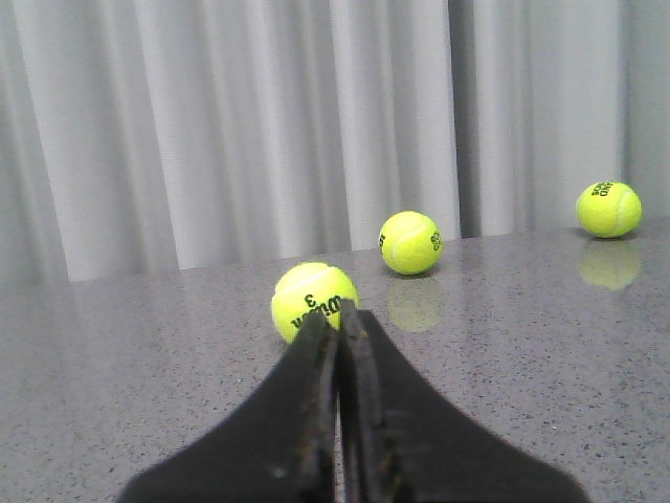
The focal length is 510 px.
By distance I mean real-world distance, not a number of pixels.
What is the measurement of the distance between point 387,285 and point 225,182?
0.285 m

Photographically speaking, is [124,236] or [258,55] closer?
[258,55]

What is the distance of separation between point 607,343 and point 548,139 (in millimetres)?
379

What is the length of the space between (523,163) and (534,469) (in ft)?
2.199

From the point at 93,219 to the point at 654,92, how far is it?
743mm

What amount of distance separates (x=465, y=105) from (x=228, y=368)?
0.454m

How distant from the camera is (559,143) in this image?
2.203ft

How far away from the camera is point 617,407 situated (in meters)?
0.289

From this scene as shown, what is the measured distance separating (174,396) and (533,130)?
54.6 centimetres

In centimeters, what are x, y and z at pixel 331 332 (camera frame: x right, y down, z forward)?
(-0.1, 2.4, 11.6)

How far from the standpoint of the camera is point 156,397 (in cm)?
36.0

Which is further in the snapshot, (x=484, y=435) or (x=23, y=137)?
(x=23, y=137)

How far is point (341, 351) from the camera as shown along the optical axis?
0.117 m

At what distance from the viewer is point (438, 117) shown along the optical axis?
2.123 ft

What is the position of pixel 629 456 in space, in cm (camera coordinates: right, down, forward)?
(14.2, 11.0, 25.0)

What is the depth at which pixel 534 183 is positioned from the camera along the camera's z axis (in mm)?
694

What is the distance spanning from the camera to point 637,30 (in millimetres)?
649

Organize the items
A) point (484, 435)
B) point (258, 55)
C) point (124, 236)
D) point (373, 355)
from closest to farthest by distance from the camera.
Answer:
point (484, 435) → point (373, 355) → point (258, 55) → point (124, 236)

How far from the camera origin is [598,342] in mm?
363

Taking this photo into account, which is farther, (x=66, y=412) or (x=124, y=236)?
(x=124, y=236)

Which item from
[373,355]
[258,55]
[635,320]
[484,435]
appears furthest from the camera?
[258,55]

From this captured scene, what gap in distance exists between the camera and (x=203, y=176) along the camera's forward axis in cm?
67.4

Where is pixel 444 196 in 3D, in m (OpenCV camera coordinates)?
(0.141, -0.041, 0.669)
